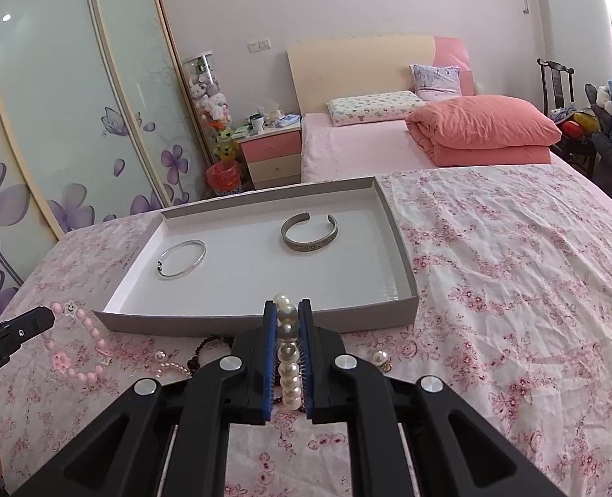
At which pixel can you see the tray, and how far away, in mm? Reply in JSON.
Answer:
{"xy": [243, 321], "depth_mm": 210}

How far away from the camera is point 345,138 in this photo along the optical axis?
1.443 metres

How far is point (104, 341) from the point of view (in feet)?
0.800

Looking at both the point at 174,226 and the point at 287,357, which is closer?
the point at 287,357

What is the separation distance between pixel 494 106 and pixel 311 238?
1.195 meters

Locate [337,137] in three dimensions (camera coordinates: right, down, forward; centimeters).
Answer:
(18.4, -63.3, 149.3)

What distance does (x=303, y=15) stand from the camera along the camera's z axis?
1.544 m

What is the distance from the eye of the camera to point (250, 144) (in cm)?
188.6

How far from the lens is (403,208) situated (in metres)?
0.339

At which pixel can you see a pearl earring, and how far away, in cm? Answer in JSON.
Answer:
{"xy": [379, 357], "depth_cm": 18.7}

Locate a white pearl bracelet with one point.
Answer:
(288, 352)

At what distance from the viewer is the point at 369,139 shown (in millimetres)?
1395

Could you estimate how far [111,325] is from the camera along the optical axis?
24.4 cm

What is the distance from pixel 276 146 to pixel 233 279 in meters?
1.774

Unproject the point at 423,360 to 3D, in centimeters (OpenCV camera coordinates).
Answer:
(9.0, 8.5, 18.4)

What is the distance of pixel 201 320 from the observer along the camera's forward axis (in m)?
0.214

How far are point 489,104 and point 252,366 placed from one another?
136.6 centimetres

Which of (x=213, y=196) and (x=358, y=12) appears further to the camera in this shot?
(x=213, y=196)

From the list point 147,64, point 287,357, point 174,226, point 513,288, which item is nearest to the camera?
point 287,357

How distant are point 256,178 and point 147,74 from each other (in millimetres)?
1144
